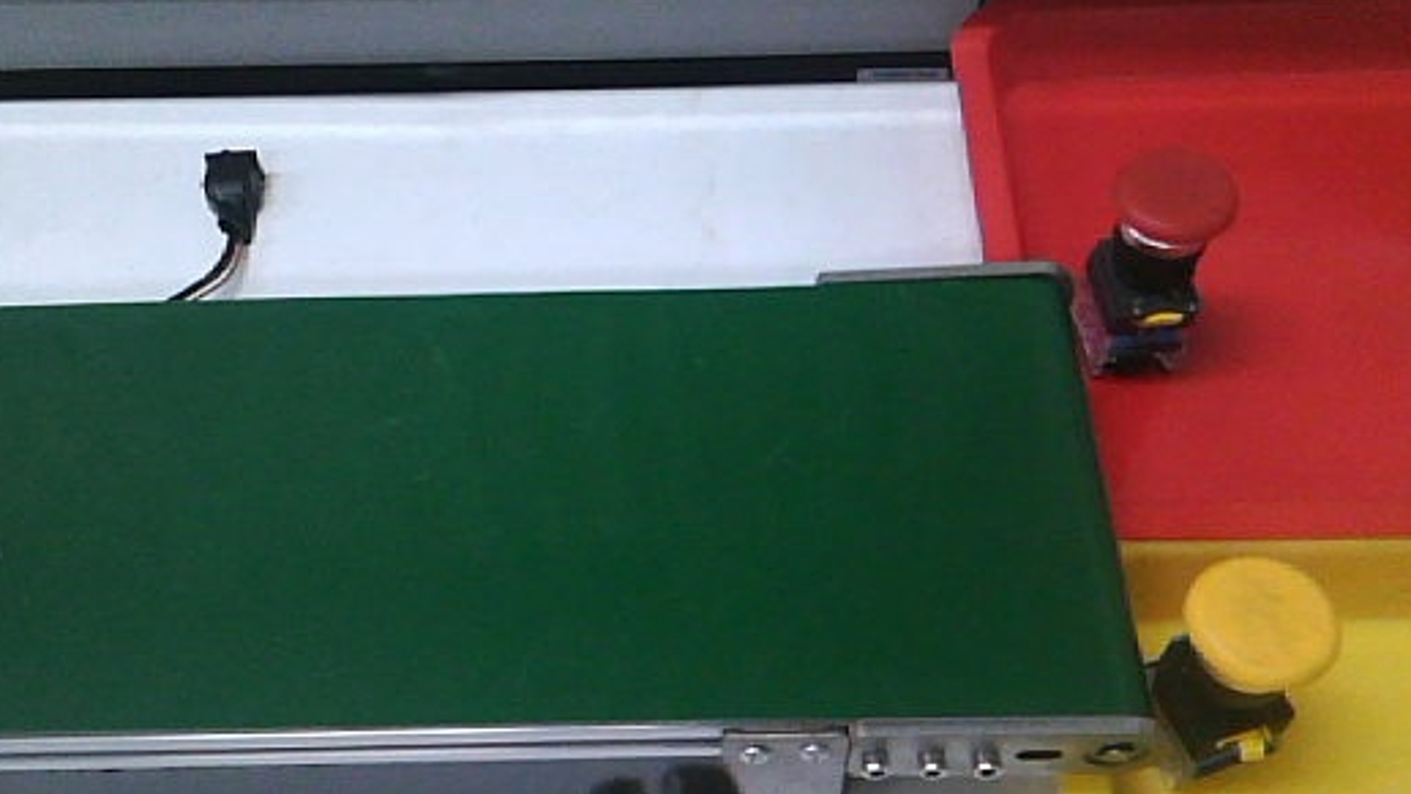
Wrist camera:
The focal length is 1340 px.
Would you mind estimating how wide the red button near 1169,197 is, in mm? 36 millimeters
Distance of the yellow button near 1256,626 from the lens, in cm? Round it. 34 centimeters
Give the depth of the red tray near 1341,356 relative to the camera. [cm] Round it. 48 centimeters
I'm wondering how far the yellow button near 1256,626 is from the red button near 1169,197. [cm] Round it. 15 centimeters
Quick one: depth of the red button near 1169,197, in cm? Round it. 42 centimeters
